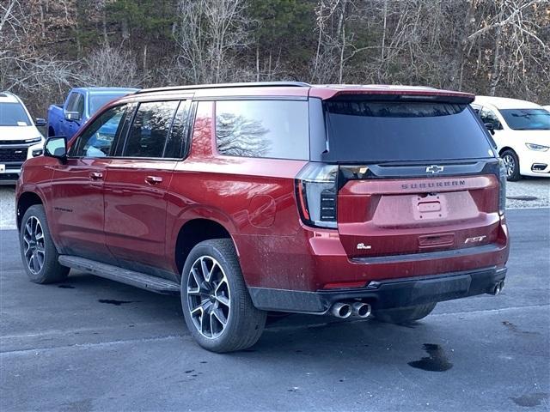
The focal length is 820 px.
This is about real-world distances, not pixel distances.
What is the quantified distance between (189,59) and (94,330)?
23.9 metres

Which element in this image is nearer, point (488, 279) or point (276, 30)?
point (488, 279)

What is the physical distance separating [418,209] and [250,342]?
149cm

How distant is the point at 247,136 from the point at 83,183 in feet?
6.86

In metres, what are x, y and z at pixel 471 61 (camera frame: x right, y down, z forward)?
(7.62, -5.62, 31.69)

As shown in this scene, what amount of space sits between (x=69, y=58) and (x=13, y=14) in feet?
11.3

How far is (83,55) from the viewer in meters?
31.3

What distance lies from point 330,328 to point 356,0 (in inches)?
1111

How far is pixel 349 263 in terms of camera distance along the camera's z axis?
5.04 meters

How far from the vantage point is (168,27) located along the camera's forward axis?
106 feet

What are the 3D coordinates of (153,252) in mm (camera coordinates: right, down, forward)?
(-949, 366, 6375)

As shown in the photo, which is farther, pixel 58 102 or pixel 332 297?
pixel 58 102

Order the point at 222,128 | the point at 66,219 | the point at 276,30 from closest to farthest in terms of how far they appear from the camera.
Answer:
1. the point at 222,128
2. the point at 66,219
3. the point at 276,30

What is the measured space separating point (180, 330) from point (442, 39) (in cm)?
2577

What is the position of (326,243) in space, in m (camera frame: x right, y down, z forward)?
(0.32, 0.23, 5.02)

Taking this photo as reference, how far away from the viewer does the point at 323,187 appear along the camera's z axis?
16.5 feet

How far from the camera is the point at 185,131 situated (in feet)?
20.4

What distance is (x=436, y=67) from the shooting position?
98.4 ft

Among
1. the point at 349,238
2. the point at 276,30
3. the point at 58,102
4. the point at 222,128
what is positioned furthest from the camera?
the point at 276,30

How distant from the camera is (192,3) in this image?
2911 cm

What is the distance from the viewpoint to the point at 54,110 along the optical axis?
19328 millimetres

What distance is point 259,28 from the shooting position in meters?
31.5

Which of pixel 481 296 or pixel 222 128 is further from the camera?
pixel 481 296
